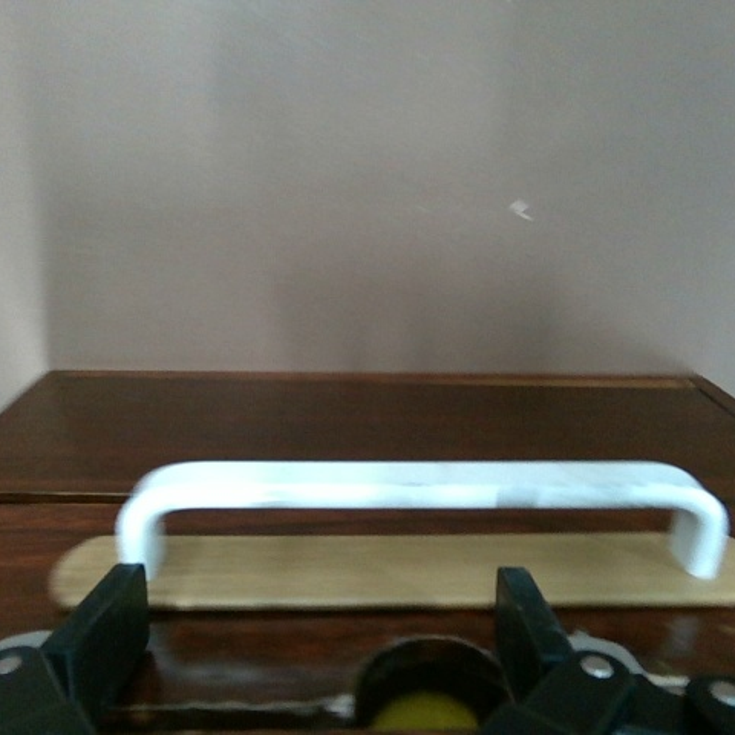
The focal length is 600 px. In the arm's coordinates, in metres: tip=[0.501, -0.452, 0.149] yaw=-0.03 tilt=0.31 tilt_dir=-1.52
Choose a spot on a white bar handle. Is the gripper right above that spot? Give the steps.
White bar handle: at (415, 487)
Going straight down, the gripper lands at: (321, 598)
Offset right in the image: about 0.025 m
Offset up in the image: about 0.035 m
Image right, in the arm's axes = (cos(yaw), sin(yaw)) = (cos(-0.03), sin(-0.03)) = (1.000, -0.030)
Image up, in the arm's axes = (-sin(yaw), cos(yaw)) = (0.030, 1.000)
Move = offset right * image right + offset up * image up = 0.025 * (1.000, -0.030) + 0.035 * (0.030, 1.000) = (0.026, 0.034) m
Target = tip + move = (0.501, -0.452) + (0.026, 0.034) = (0.527, -0.418) m
Distance to move = sqrt(0.026^2 + 0.034^2) = 0.043 m
Lined up (within 0.02 m)? 0.043 >= 0.02, so no
